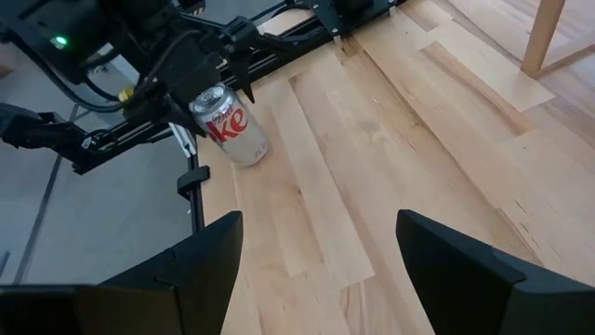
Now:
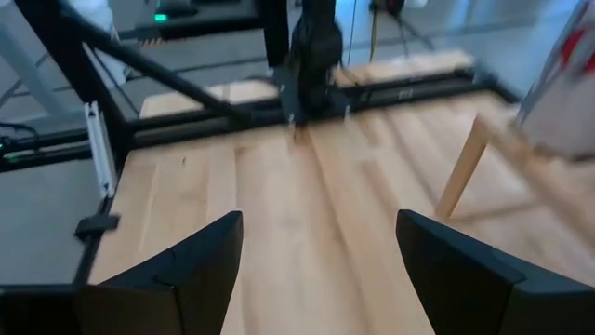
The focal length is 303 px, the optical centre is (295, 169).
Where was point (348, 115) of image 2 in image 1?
[392, 9]
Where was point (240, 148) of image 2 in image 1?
[293, 77]
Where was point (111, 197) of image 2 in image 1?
[195, 155]
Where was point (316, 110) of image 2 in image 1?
[357, 14]
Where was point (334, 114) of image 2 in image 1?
[377, 13]
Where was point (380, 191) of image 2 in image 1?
[450, 69]
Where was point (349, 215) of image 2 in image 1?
[423, 101]
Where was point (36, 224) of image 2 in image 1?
[135, 220]
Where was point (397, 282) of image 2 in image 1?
[495, 145]
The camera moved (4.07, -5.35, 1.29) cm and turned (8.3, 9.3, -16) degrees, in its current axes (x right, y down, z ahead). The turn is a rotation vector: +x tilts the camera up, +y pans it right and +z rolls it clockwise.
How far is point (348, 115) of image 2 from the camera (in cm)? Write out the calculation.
Same point in image 1: (392, 9)
Lens distortion: small
Without the rotation = (392, 9) rotated by (-8.3, -9.3, 16) degrees = (367, 89)
Parallax in y = 89 − 115 = -26 px
Pixels from centre = 89 − 169 = -80 px
Depth = (focal length × move down − pixels from centre × move ahead) ÷ parallax = (303 × (-5.35) − (-80) × 1.29) ÷ (-26) = (-1621.05 − (-103.2)) ÷ (-26) = -1517.85 ÷ (-26) = 58.4 cm
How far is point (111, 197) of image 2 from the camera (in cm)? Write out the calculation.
Same point in image 1: (195, 155)
Lens distortion: small
Without the rotation = (195, 155) rotated by (-8.3, -9.3, 16) degrees = (140, 163)
Parallax in y = 163 − 197 = -34 px
Pixels from centre = 163 − 169 = -6 px
Depth = (focal length × move down − pixels from centre × move ahead) ÷ parallax = (303 × (-5.35) − (-6) × 1.29) ÷ (-34) = (-1621.05 − (-7.74)) ÷ (-34) = -1613.31 ÷ (-34) = 47.5 cm
